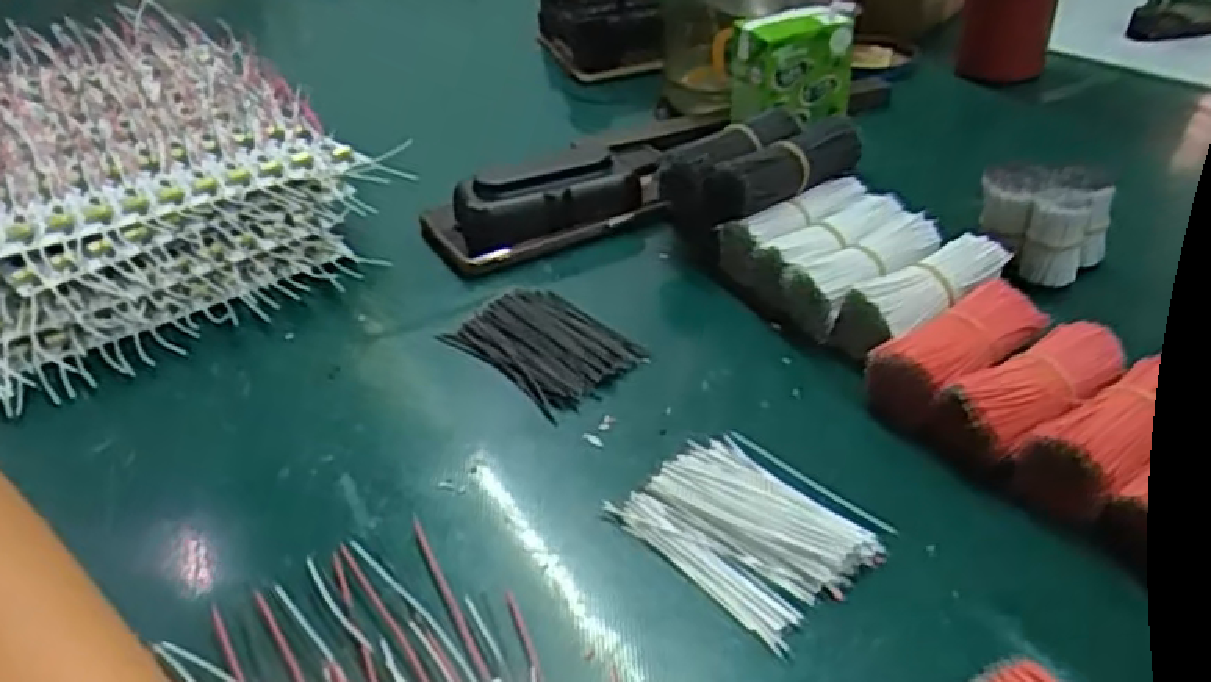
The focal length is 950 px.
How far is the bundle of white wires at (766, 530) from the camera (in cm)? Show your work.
Endpoints: (672, 456), (843, 596)
Actual span: about 8.5 cm
Span in the image = sqrt((843 - 672)^2 + (596 - 456)^2) = 221 px
Distance = focal length * actual span / span in the image = 950 * 8.5 / 221 = 36.5 cm
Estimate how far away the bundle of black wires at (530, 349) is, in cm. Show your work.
Endpoints: (437, 336), (647, 358)
Actual span: about 10.5 cm
Span in the image = sqrt((647 - 437)^2 + (358 - 336)^2) = 211 px
Distance = focal length * actual span / span in the image = 950 * 10.5 / 211 = 47.3 cm
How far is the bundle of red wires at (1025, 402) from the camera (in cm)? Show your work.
Endpoints: (937, 449), (1108, 328)
Actual span: about 8.7 cm
Span in the image = sqrt((1108 - 937)^2 + (449 - 328)^2) = 209 px
Distance = focal length * actual span / span in the image = 950 * 8.7 / 209 = 39.5 cm
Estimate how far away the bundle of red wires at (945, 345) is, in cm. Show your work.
Endpoints: (869, 408), (1023, 292)
Actual span: about 8.6 cm
Span in the image = sqrt((1023 - 869)^2 + (408 - 292)^2) = 193 px
Distance = focal length * actual span / span in the image = 950 * 8.6 / 193 = 42.3 cm
